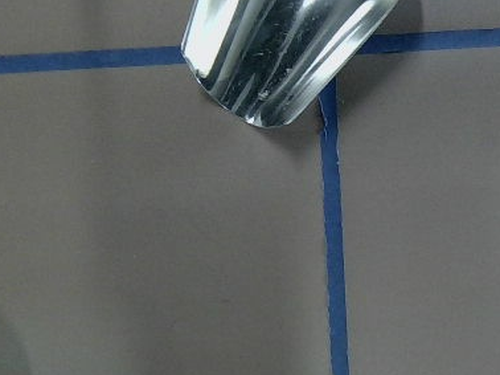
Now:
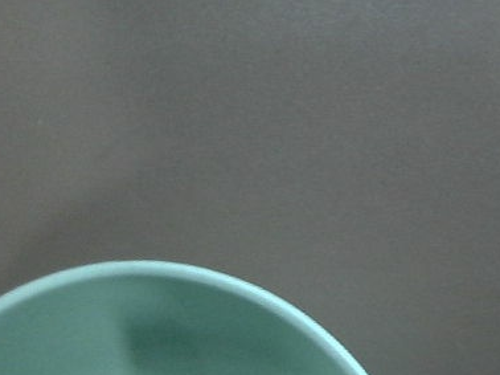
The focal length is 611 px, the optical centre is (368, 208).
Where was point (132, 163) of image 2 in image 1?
out of view
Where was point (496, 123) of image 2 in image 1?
[76, 262]
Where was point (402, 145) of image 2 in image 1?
[25, 271]
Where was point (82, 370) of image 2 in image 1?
out of view
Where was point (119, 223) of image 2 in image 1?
out of view
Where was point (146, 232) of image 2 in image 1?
out of view
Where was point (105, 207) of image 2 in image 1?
out of view
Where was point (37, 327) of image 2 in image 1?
out of view
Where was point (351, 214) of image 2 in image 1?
out of view
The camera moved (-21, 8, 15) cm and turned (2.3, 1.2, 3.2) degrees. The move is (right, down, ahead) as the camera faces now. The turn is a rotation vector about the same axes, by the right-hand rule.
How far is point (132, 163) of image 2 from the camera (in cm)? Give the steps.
Same point in image 1: out of view, so can't triangulate
Depth ≈ 19.2 cm
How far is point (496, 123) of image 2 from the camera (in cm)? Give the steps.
Same point in image 1: (76, 262)
Lens distortion: small
Corrected for the turn = (76, 262) rotated by (-2.3, -1.2, -3.2) degrees = (63, 304)
Parallax in x = 63 − 496 = -433 px
Pixels from centre = 63 − 368 = -305 px
Depth = (focal length × move right − pixels from centre × move ahead) / parallax = (611 × (-21) − (-305) × 15) / (-433) = (-12831 − (-4575)) / (-433) = -8256 / (-433) = 19.1 cm
